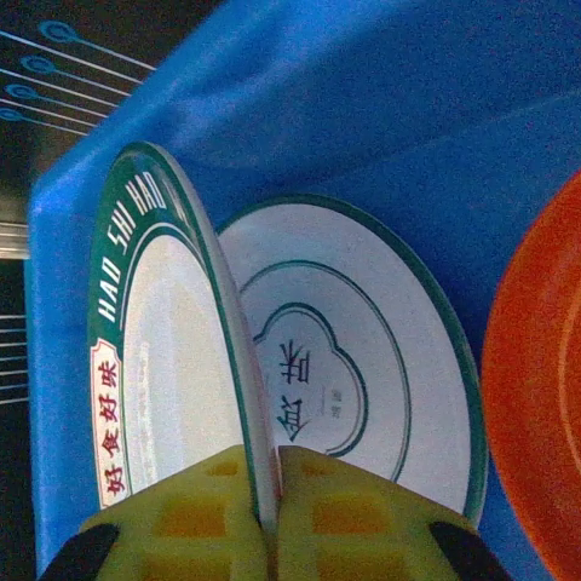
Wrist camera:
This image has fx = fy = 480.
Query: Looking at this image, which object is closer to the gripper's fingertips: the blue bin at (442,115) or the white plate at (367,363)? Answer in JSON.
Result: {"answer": "white plate"}
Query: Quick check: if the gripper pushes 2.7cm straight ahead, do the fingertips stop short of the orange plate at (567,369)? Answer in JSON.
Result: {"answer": true}
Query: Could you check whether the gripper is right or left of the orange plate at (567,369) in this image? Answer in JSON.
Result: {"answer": "left"}
